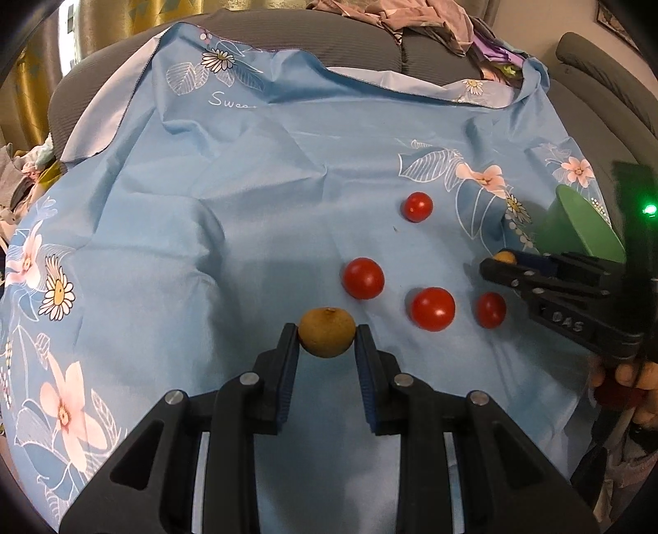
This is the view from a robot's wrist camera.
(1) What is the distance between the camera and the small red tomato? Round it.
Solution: 16 cm
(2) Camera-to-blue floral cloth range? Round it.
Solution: 19 cm
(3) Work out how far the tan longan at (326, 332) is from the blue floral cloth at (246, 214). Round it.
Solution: 13 cm
